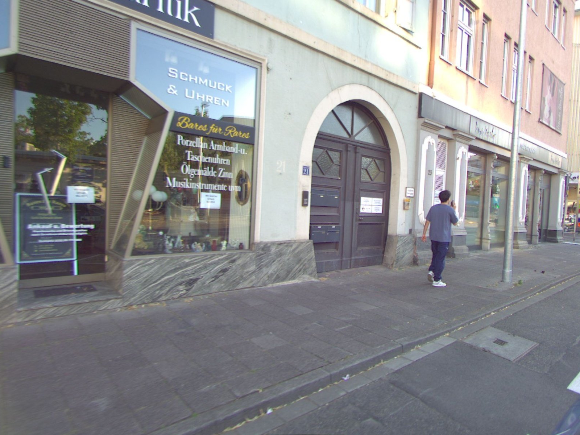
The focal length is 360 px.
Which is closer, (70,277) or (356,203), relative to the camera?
(70,277)

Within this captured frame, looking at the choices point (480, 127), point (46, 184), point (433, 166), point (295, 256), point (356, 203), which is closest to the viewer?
point (46, 184)

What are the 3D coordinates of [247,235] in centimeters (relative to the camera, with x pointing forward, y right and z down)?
(570, -67, 26)

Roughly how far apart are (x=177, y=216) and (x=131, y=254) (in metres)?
1.36

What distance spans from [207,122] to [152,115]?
0.92m

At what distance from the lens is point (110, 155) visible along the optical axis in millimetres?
4851

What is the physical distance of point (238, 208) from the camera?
588 cm

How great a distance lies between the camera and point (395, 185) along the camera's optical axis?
312 inches

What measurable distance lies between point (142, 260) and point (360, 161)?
19.6ft

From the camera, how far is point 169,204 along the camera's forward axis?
22.1ft

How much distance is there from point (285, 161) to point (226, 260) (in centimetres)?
179

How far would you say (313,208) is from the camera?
6.57 meters

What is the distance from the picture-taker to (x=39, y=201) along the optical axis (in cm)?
482

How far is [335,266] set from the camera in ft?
22.9

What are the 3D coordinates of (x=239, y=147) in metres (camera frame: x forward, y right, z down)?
(5.11, -0.72, -0.95)

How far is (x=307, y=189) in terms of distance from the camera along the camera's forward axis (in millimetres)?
6134

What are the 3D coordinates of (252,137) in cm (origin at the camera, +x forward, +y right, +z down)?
(533, -55, -114)

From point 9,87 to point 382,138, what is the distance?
658 cm

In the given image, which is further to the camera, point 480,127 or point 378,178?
point 480,127

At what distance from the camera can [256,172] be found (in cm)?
544

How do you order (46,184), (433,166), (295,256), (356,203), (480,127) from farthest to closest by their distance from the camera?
(480,127) → (433,166) → (356,203) → (295,256) → (46,184)

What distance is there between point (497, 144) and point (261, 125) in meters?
8.77

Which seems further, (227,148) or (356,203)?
(356,203)
